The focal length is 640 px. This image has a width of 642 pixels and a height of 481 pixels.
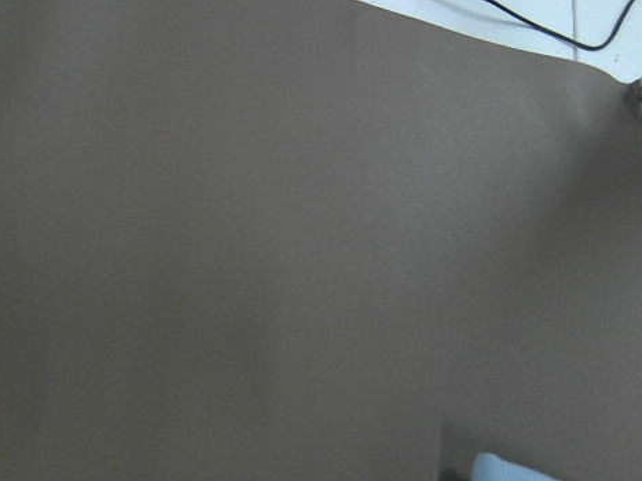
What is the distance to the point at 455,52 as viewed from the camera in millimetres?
357

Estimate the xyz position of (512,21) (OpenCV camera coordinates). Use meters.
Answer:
(0.156, -0.179, 0.538)

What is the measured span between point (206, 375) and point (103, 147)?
11.0 centimetres

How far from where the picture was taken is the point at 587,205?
338 mm

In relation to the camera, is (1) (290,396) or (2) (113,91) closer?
(1) (290,396)

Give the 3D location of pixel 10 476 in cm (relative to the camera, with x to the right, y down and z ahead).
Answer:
(-10.8, 8.2, 21.4)

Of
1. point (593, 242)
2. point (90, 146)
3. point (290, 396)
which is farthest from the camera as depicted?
point (593, 242)

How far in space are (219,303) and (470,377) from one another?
113 millimetres

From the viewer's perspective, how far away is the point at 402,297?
0.938 feet

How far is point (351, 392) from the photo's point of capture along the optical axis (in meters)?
0.26

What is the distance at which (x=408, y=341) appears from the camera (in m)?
0.28

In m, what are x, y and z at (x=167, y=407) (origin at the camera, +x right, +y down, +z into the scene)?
(-0.058, 0.063, 0.239)

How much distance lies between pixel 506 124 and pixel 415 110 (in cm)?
5.1

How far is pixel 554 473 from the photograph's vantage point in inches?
10.71

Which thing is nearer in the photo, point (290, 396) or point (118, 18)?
point (290, 396)

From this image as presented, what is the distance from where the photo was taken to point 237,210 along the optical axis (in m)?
0.28

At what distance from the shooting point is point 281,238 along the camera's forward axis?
0.28 metres

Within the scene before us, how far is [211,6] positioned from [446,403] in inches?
8.79

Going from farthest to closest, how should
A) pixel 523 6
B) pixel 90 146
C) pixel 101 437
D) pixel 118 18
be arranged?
pixel 523 6 → pixel 118 18 → pixel 90 146 → pixel 101 437

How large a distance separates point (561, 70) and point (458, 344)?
182 mm

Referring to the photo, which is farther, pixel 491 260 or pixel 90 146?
pixel 491 260

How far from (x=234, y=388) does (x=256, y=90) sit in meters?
0.14

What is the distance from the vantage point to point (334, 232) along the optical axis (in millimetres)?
290
